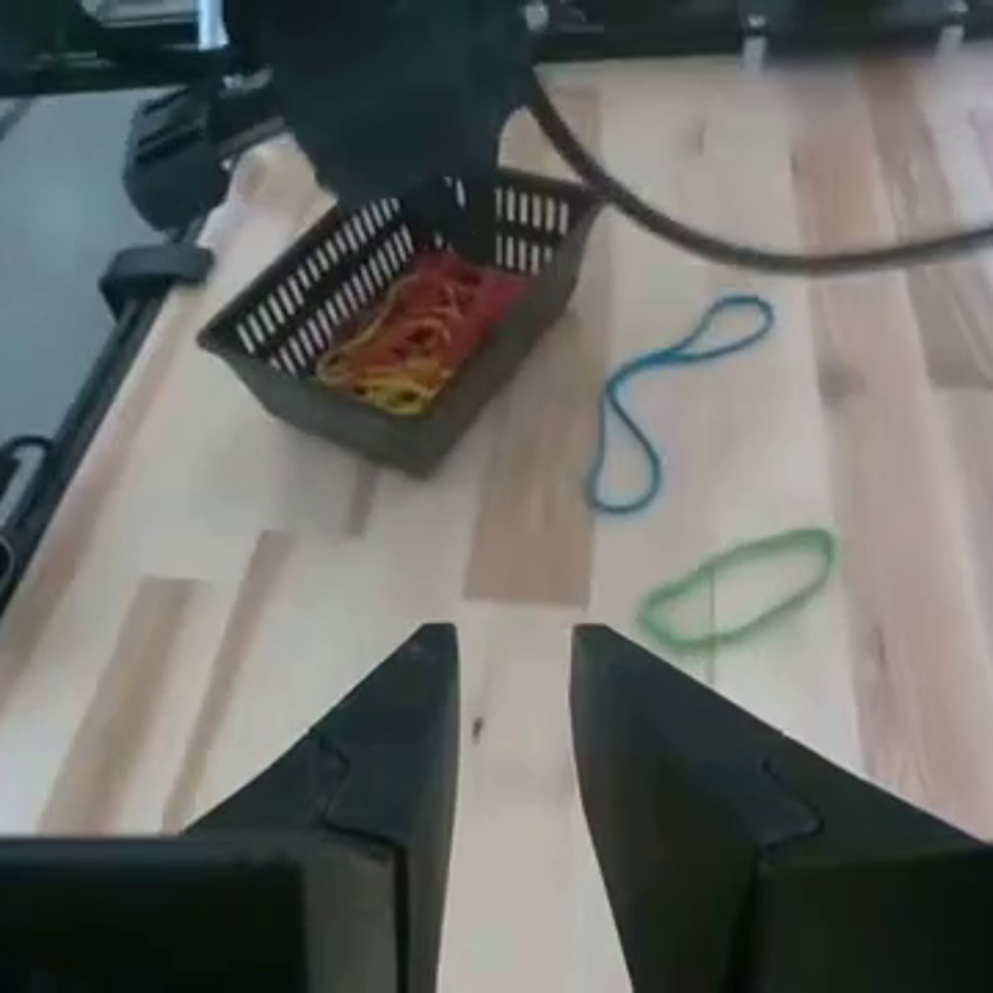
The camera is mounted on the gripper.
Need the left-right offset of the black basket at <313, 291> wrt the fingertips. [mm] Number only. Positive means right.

-66

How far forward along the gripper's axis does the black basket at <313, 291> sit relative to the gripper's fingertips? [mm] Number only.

314

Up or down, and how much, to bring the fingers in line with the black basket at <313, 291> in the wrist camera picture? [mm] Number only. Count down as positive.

-4

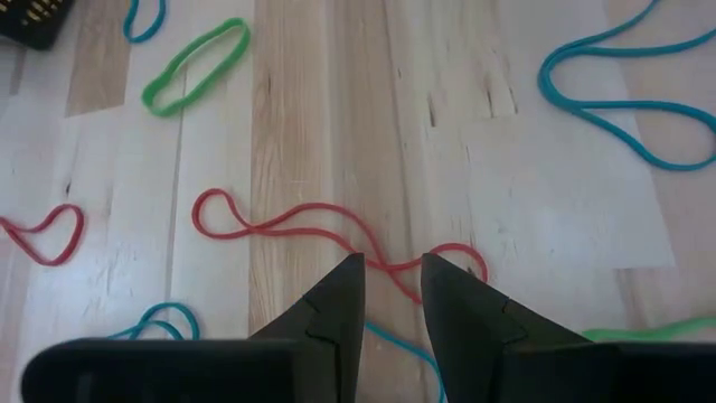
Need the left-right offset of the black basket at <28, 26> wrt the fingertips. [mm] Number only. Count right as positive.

-224

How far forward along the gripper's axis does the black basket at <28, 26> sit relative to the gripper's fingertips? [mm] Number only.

160

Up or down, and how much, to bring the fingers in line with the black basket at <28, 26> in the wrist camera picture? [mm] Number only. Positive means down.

-81

